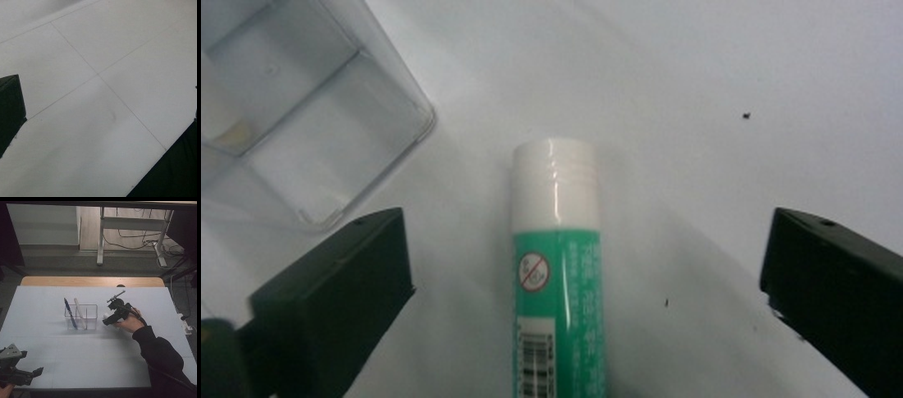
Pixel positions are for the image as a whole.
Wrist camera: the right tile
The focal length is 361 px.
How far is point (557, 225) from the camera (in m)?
0.095
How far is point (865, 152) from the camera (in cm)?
12.5
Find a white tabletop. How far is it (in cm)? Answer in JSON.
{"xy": [713, 99], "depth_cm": 13.0}
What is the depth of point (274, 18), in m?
0.137
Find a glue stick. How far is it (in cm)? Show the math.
Location: (557, 274)
Opposite edges: (514, 269), (600, 266)
Size in the image = √((600 − 514)² + (269 − 266)²) = 86 px
True size ≈ 2.3 cm
Depth = focal length × true size / size in the image = 361 × 2.3 / 86 = 9.7 cm
